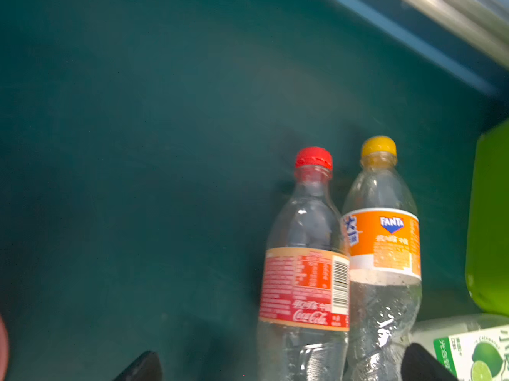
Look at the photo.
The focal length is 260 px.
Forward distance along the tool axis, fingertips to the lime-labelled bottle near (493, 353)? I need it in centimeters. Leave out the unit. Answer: 7.8
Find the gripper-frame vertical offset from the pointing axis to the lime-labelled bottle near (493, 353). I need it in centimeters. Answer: 10.8 down
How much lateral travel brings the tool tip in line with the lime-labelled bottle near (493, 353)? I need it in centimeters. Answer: 18.2 right
